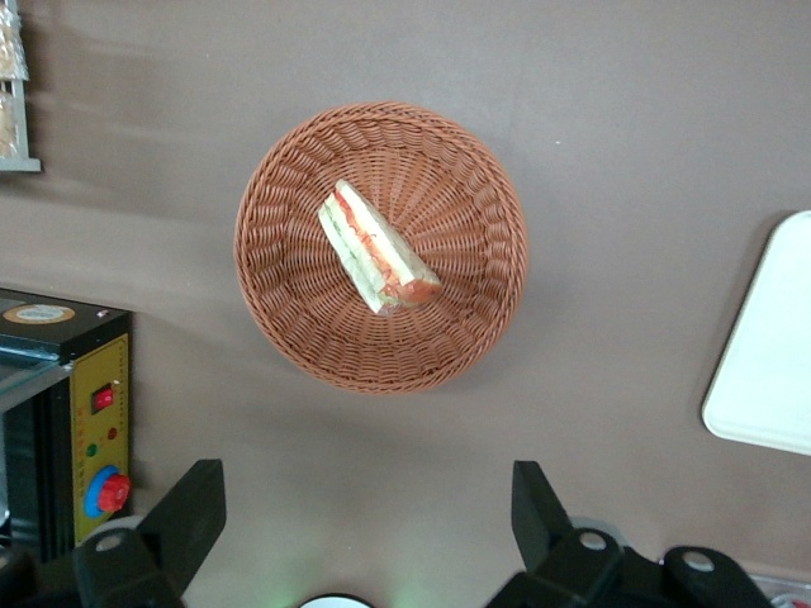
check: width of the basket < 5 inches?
No.
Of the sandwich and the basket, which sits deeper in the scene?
The basket.
